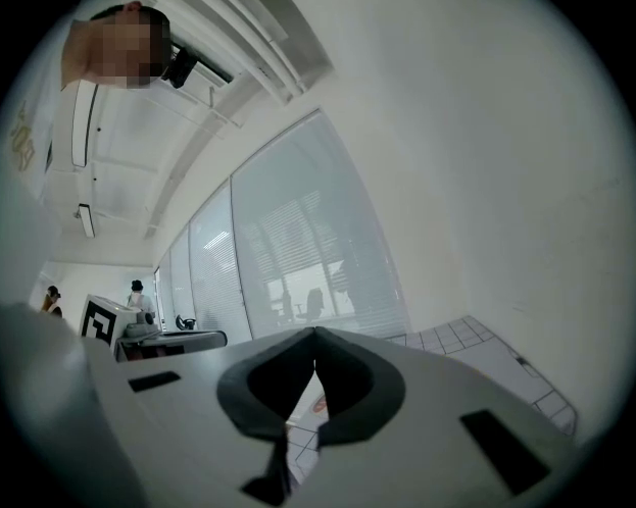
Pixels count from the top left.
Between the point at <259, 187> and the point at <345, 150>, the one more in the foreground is the point at <345, 150>.
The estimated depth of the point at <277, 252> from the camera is ninety-nine centimetres.
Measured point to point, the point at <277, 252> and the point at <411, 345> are eighty-nine centimetres apart.
